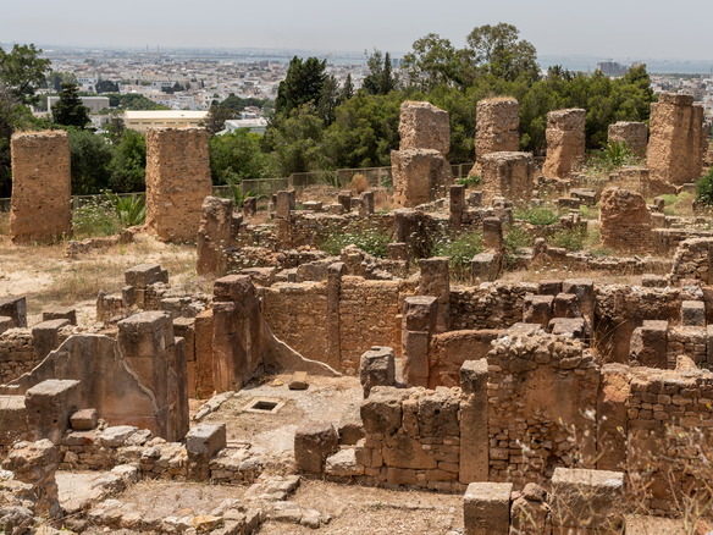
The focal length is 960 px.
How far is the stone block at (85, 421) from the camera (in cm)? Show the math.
Edges: (69, 418), (99, 418)
True size ~ 30.1 cm
Size in the image = 99 - 69 = 30 px
Depth = focal length * true size / size in the image = 960 * 30.1 / 30 = 963.2 cm
